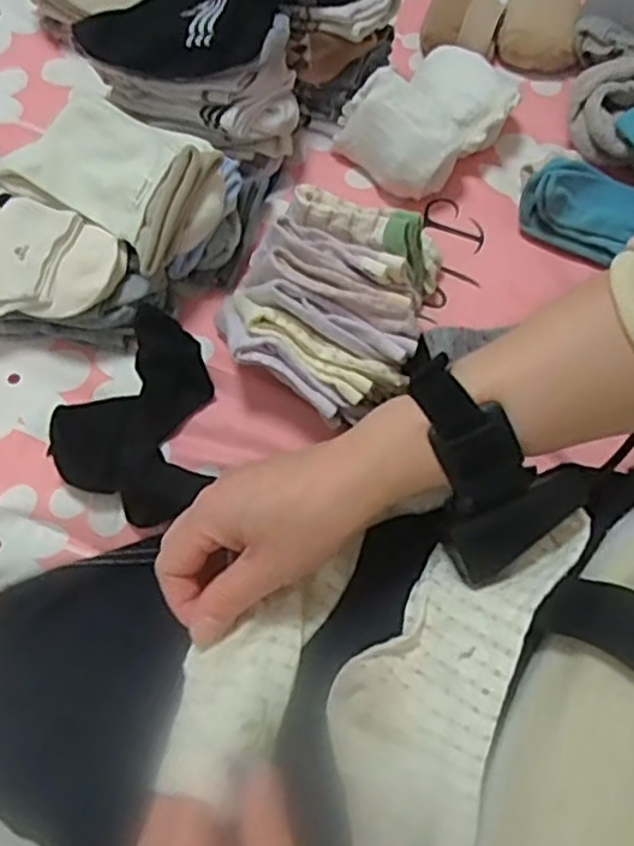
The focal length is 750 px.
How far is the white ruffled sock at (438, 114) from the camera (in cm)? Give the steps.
Edge pixels: (483, 57), (373, 182)
Real size ≈ 13.1 cm
Apparent size = √((483 - 373)² + (182 - 57)²) = 167 px
Depth = focal length · real size / apparent size = 750 · 13.1 / 167 = 58.8 cm
